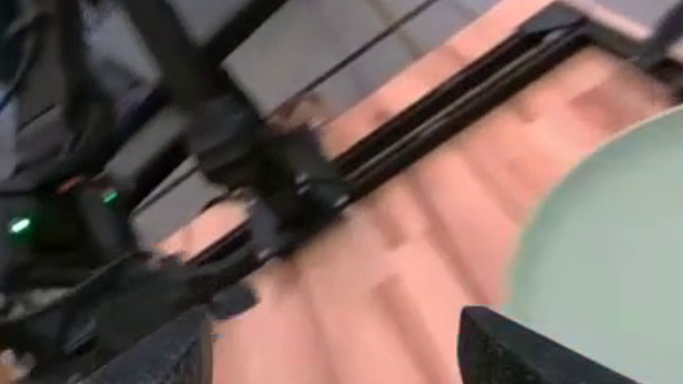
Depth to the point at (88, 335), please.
39.0 cm.
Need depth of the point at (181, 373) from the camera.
7.9 cm.
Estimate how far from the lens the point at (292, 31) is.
331.0 cm.
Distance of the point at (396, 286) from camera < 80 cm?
Yes.
